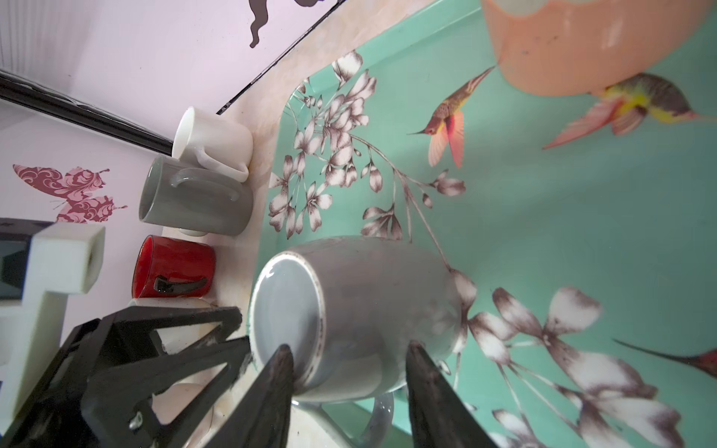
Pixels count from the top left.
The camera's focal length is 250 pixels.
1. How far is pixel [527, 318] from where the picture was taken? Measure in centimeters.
13.6 centimeters
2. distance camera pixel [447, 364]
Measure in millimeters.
156 millimeters
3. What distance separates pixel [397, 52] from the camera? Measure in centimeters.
24.1 centimeters
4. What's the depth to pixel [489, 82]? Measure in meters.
0.177 meters
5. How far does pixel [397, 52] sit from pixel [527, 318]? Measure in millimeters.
230 millimeters
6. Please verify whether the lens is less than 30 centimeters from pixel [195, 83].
no
